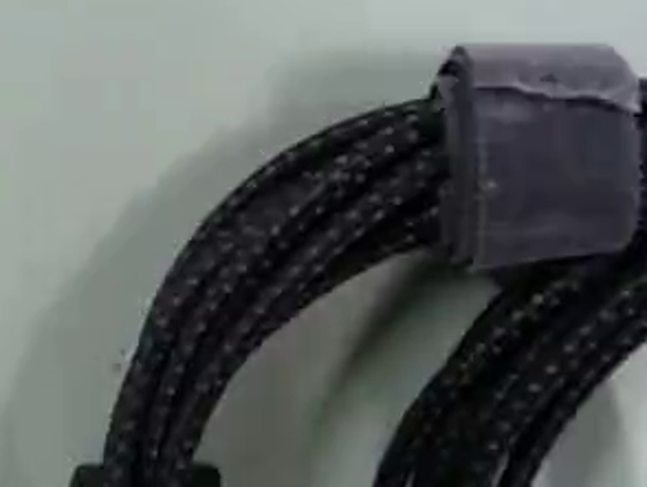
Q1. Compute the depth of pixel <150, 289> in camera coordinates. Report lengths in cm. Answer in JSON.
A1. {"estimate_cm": 13.8}

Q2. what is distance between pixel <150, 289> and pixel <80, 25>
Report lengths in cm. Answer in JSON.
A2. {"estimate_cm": 4.3}

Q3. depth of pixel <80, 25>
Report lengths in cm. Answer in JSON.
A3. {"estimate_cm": 12.6}

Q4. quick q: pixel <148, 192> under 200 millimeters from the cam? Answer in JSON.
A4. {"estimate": true}

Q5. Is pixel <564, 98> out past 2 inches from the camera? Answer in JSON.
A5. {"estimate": true}

